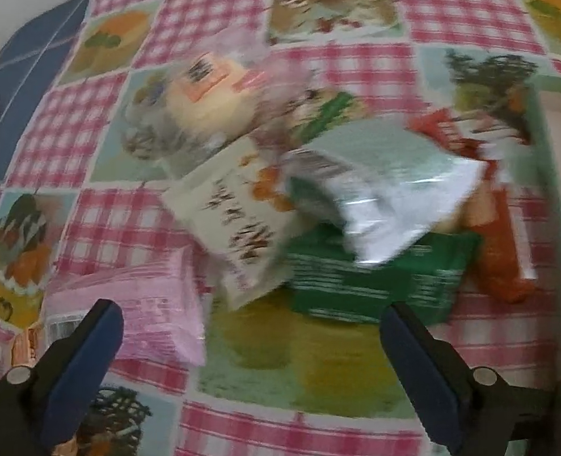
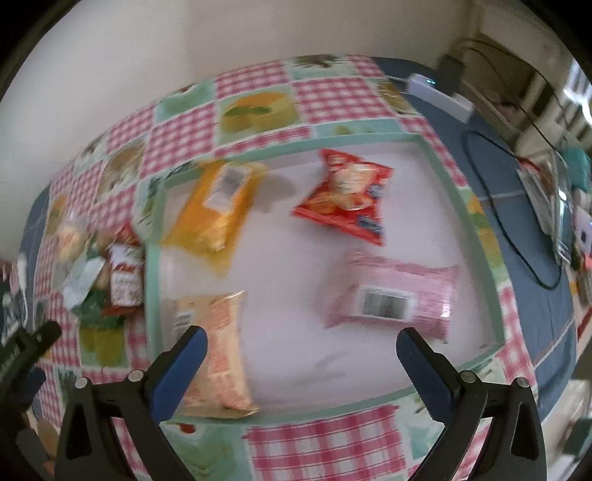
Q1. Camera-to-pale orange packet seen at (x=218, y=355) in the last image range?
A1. 139mm

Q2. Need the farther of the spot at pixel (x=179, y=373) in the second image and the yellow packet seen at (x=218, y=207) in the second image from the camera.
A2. the yellow packet seen at (x=218, y=207) in the second image

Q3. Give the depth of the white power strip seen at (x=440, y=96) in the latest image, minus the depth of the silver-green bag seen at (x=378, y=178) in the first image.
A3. 119mm

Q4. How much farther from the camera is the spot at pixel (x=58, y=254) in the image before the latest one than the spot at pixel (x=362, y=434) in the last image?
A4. 81mm

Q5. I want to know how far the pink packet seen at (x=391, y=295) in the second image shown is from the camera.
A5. 137mm

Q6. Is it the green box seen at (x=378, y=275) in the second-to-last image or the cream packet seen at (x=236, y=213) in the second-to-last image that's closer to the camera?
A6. the green box

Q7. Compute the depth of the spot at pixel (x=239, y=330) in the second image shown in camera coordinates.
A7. 174mm

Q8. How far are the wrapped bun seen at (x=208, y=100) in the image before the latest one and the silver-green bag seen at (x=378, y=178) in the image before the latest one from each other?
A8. 113mm

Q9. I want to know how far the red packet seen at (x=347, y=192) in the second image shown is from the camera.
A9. 160mm

